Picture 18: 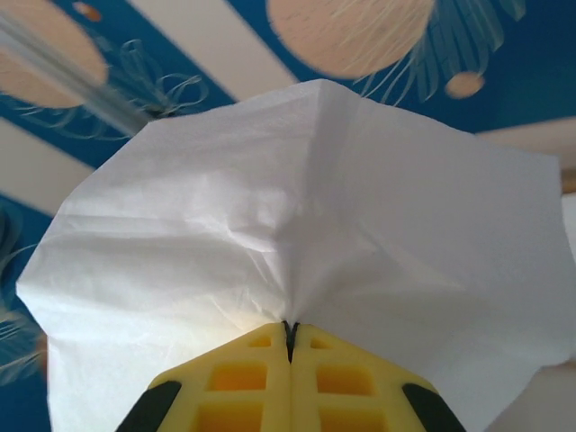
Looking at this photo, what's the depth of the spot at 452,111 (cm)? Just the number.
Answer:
43.4
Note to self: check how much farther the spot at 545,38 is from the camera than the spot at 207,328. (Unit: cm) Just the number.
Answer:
21.3
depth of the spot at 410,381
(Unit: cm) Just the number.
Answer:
6.3
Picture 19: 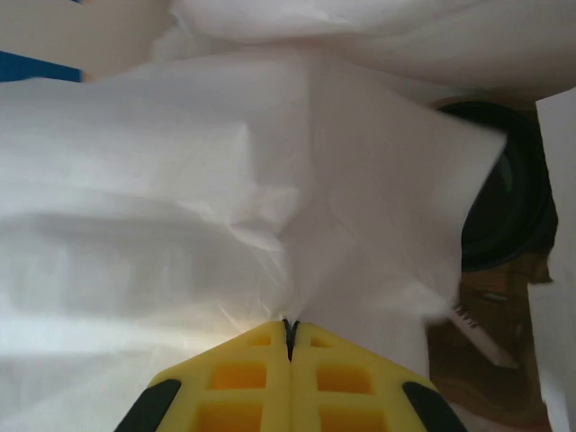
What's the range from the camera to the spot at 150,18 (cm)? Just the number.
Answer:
67.0
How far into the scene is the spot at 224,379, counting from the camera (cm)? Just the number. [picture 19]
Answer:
7.2
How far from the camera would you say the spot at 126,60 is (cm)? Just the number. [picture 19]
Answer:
64.2
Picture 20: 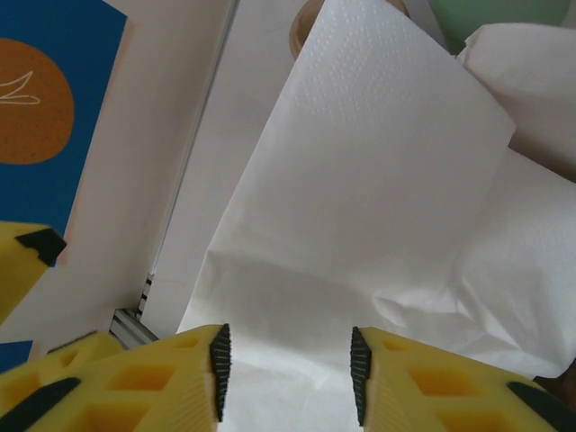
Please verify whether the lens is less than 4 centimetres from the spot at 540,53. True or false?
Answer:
False
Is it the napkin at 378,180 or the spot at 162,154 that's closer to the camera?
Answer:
napkin at 378,180
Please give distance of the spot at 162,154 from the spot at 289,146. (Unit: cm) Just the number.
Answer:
60.8
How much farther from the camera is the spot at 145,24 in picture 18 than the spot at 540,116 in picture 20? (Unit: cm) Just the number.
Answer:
34.5
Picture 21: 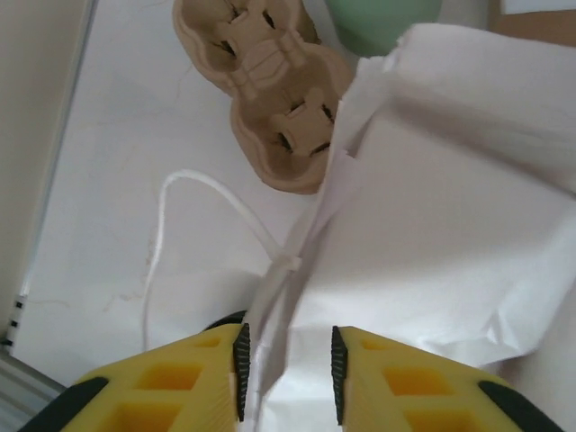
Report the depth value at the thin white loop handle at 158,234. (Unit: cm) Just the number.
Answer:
43.2
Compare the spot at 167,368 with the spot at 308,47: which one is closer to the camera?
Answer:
spot at 167,368
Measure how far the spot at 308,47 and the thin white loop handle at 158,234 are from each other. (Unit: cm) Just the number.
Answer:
27.9
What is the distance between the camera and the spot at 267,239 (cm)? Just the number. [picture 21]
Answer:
37.3
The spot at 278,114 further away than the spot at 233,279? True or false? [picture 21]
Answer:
False
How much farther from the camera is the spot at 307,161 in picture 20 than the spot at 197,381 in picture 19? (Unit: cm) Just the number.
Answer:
4.4
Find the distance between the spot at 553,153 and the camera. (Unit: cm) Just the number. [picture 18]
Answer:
44.2
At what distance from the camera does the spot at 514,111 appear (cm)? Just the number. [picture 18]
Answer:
40.4
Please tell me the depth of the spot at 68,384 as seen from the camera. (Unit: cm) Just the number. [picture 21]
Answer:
46.3
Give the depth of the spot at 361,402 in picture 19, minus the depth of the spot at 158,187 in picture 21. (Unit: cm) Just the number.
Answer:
-38.1
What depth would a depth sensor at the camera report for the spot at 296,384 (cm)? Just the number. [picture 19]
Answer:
6.3
